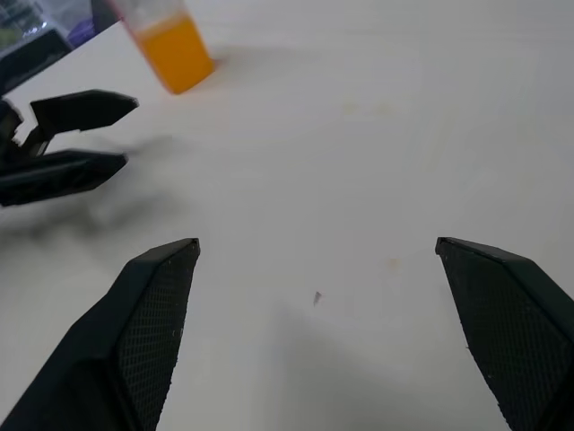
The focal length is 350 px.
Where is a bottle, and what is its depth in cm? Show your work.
Location: (162, 27)
Endpoints: (141, 50), (191, 18)
Size in the image = sqrt((191 - 141)^2 + (50 - 18)^2) = 59 px
Physical size: about 5.7 cm
Distance from the camera = focal length * physical size / size in the image = 350 * 5.7 / 59 = 33.8 cm
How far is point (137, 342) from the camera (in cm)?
6.3
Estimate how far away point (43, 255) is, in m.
0.255
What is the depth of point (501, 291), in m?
0.073
